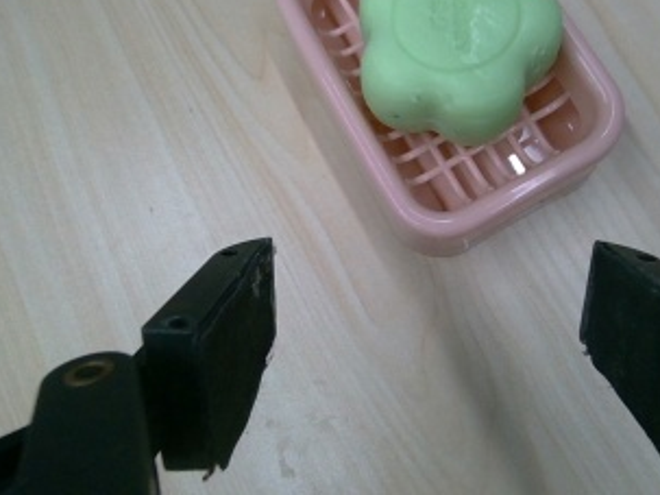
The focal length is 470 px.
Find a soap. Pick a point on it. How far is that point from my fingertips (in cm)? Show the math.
Where the fingertips would meet: at (419, 269), depth ≈ 11.2 cm
Soap: at (456, 44), depth ≈ 13.7 cm
Forward = object depth − fingertip depth = 13.7 − 11.2 = 2.5 cm
Right of the fingertips ≈ 1.3 cm
Down from the fingertips ≈ -6.3 cm
Straight-line distance = √(forward² + right² + down²) = √(2.5² + 1.3² + (-6.3)²) = 6.9 cm
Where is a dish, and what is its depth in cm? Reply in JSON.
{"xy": [467, 221], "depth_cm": 14.7}
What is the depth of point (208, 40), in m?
0.21
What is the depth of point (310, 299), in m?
0.18
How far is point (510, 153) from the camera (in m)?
0.17
